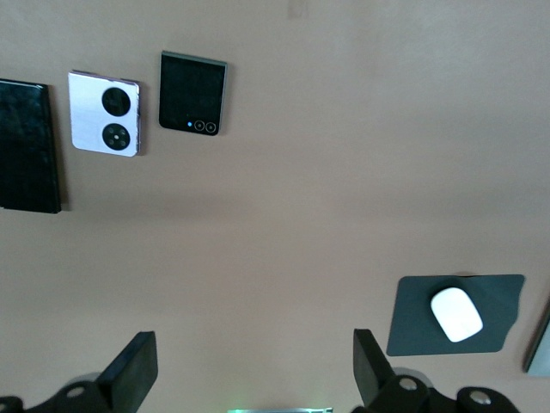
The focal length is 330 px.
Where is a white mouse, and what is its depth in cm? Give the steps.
Location: (455, 311)
Edge pixels: (439, 323), (473, 303)
Size in pixels = √((473 − 439)² + (323 − 303)²) = 39 px
Real size ≈ 6.0 cm
Distance = focal length × real size / size in pixels = 330 × 6.0 / 39 = 50.8 cm
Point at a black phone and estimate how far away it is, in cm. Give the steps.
Location: (29, 184)
Edge pixels: (30, 83), (30, 210)
Size in pixels = 210 − 83 = 127 px
Real size ≈ 15.6 cm
Distance = focal length × real size / size in pixels = 330 × 15.6 / 127 = 40.5 cm
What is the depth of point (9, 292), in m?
0.476
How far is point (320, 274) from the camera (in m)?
0.494
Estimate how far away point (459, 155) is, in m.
0.434
